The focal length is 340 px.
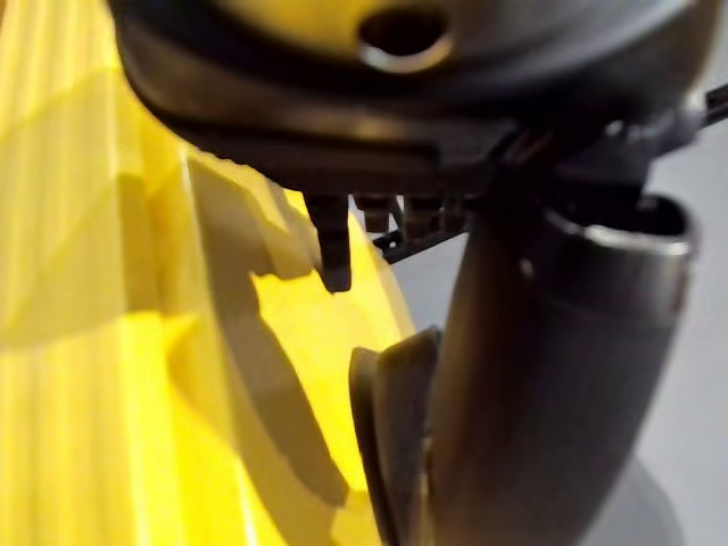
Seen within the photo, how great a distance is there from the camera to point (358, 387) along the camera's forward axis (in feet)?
0.465

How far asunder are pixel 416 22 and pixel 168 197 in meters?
0.065

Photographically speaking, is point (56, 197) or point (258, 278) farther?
point (258, 278)

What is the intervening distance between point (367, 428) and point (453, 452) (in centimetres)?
7.0

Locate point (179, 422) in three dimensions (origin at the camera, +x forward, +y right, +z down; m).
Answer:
(0.061, -0.035, 0.023)

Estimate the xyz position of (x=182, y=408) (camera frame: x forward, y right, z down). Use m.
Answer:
(0.062, -0.035, 0.021)

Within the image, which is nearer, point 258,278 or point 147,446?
point 147,446

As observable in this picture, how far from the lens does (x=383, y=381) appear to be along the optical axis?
14.0 cm

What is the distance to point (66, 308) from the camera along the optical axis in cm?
6.2

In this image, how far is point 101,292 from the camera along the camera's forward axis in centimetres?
6.2

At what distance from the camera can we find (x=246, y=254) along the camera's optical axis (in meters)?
0.095

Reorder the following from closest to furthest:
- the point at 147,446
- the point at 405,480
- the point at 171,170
the point at 147,446 → the point at 171,170 → the point at 405,480

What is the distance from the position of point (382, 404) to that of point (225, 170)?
99mm

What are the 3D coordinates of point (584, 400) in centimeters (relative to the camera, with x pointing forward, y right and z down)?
(4.9, 2.9, 1.5)

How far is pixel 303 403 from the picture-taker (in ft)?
0.320

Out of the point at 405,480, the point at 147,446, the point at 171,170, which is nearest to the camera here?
the point at 147,446

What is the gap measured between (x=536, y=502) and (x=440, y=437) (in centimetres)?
2.0

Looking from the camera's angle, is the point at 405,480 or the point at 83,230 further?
the point at 405,480

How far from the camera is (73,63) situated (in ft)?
0.275

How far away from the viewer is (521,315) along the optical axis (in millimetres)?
47

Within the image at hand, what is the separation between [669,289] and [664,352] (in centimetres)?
1.1

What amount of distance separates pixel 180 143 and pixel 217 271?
33 millimetres

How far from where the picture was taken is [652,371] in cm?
4.7
